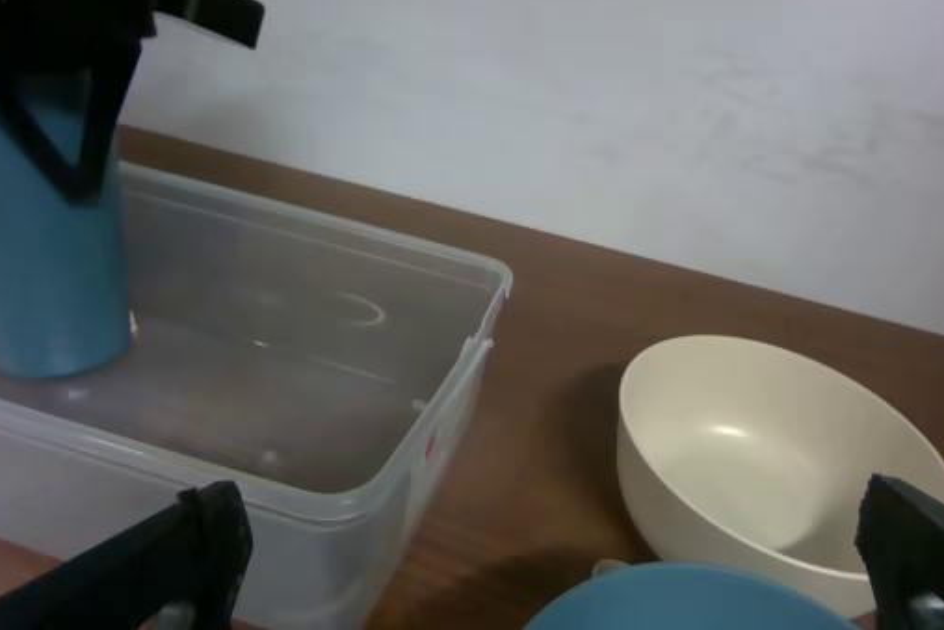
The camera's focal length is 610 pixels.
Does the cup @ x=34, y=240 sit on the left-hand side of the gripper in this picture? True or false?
True
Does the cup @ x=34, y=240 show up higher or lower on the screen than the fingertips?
In the 2D image, the cup @ x=34, y=240 appears higher than the fingertips.
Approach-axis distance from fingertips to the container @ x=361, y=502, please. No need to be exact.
Approx. 7 cm.
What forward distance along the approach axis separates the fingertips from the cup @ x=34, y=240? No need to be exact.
Around 20 cm to go.
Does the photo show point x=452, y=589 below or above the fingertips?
Point x=452, y=589 appears below the fingertips in the photo.
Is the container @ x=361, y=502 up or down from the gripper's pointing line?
The gripper should go down.
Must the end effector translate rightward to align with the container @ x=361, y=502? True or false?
False
